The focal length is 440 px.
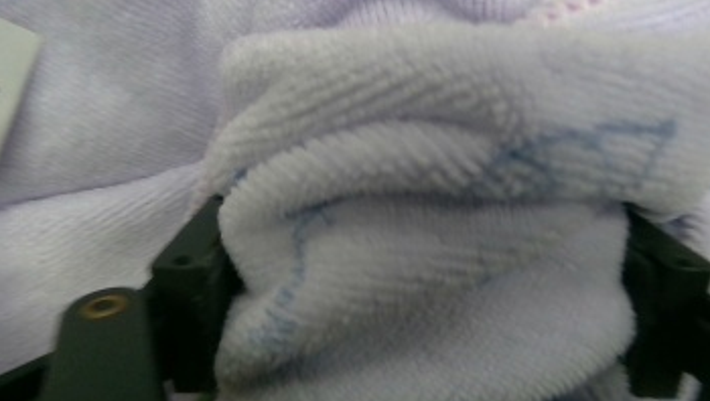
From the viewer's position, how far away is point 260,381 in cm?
7.9

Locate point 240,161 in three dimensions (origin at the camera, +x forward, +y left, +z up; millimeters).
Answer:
(82, 21, 7)

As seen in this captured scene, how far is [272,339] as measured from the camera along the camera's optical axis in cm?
7.6

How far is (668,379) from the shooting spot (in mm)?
76

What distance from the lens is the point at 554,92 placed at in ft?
0.229

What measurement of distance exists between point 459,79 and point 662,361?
6.1cm

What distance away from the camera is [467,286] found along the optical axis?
75mm

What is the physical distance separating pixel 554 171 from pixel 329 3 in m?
0.059

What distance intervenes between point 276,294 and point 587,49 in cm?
6.6

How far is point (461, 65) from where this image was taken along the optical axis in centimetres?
6.9

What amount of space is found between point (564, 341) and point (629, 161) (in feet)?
0.109

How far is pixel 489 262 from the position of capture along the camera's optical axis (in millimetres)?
74

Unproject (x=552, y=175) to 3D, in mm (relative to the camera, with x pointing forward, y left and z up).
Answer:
(72, -33, 4)

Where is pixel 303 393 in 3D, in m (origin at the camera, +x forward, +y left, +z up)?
(0.077, 0.009, -0.034)

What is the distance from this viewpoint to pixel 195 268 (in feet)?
0.241

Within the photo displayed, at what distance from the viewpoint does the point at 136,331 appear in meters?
0.064

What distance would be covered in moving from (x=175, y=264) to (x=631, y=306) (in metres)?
0.082
